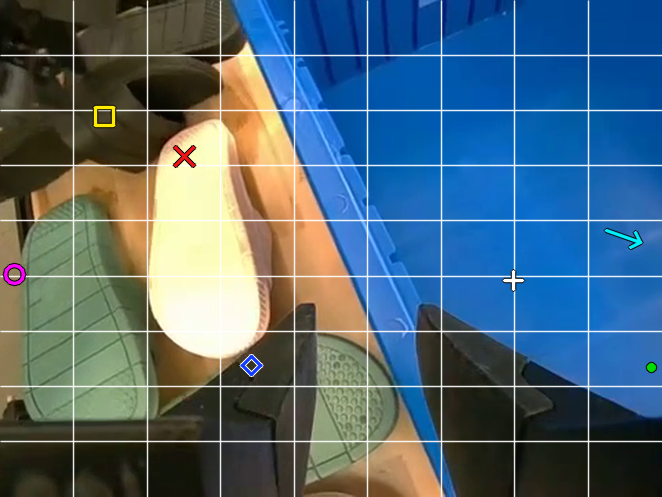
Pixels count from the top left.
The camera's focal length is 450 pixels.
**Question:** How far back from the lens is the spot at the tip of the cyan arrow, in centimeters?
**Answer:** ~37.3 cm

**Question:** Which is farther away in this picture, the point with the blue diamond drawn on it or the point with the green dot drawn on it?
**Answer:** the point with the green dot drawn on it

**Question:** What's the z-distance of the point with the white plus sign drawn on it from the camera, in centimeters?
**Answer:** ~38.0 cm

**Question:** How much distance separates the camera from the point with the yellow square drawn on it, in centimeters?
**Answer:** ~40.8 cm

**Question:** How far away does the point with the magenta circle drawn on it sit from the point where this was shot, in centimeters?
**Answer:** ~145.5 cm

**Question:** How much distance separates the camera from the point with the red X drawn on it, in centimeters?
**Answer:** ~43.4 cm

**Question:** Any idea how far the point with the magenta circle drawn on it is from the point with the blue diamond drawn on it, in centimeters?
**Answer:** ~171.6 cm

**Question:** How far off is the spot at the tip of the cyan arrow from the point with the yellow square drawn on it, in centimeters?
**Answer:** ~48.3 cm

